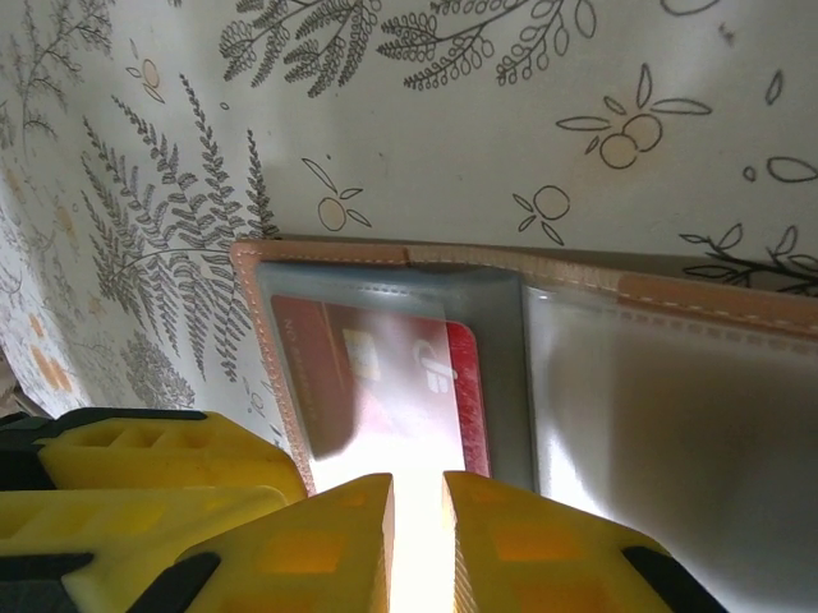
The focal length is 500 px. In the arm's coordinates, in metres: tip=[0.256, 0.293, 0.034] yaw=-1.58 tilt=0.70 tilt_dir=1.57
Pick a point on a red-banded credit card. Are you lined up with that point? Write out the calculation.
Red-banded credit card: pixel (385, 382)
Spot straight below the gripper: (453, 463)
Error right in the picture: about -0.017 m
Error up in the picture: about 0.014 m
Picture right, in the arm's axes = (cos(yaw), sin(yaw)) = (cos(-1.58), sin(-1.58)) = (-0.009, -1.000)
Picture up, in the arm's axes = (-sin(yaw), cos(yaw)) = (1.000, -0.009)
Move = error right * picture right + error up * picture up = -0.017 * (-0.009, -1.000) + 0.014 * (1.000, -0.009) = (0.014, 0.017) m
Goal = tip + move = (0.256, 0.293) + (0.014, 0.017) = (0.270, 0.310) m
Distance to move = sqrt(0.014^2 + 0.017^2) = 0.022 m
Lined up (within 0.02 m)? 0.022 >= 0.02, so no
